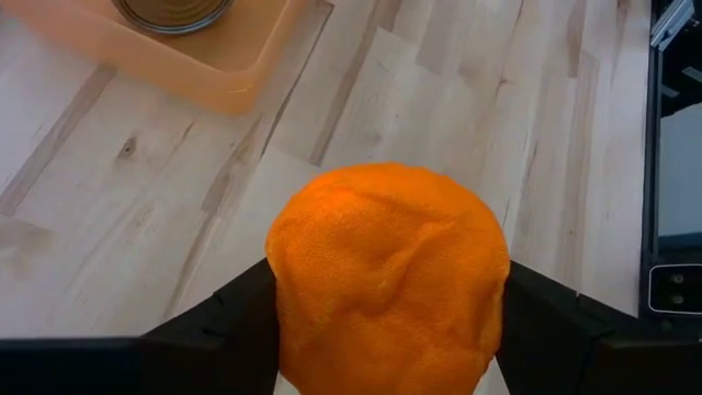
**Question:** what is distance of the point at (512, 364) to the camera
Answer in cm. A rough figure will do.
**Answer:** approximately 8 centimetres

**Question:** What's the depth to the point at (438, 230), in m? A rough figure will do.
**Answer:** approximately 0.08 metres

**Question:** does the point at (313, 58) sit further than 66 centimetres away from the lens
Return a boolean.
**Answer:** false

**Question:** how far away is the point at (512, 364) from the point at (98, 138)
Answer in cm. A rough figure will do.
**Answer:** approximately 28 centimetres

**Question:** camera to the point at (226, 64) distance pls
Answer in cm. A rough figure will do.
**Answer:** approximately 28 centimetres

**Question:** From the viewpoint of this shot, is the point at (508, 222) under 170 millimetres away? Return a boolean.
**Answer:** false

